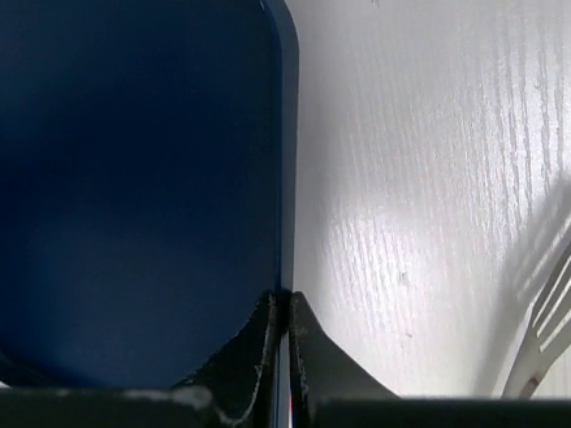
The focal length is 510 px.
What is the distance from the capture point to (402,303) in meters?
0.219

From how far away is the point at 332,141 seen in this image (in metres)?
0.202

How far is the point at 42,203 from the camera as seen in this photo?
0.233 meters

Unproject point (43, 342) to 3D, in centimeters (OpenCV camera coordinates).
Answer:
(-12.6, 6.7, 26.2)

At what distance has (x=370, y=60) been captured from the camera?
189 millimetres

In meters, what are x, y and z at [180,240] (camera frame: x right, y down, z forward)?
(-0.044, 0.011, 0.215)

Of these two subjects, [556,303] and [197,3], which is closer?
[197,3]

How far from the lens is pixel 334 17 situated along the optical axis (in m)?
0.187

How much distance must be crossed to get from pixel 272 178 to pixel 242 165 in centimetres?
1.3

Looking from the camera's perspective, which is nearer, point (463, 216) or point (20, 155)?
point (463, 216)

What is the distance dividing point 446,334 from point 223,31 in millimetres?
154

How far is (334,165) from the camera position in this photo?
20.5cm

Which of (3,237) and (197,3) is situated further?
(3,237)

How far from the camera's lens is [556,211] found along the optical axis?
19.2 centimetres

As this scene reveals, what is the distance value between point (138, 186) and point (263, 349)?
0.136 m

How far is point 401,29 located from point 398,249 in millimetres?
85

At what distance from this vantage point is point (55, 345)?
0.853ft

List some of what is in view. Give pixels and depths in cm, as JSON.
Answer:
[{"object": "lid", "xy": [95, 148], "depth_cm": 21.4}]
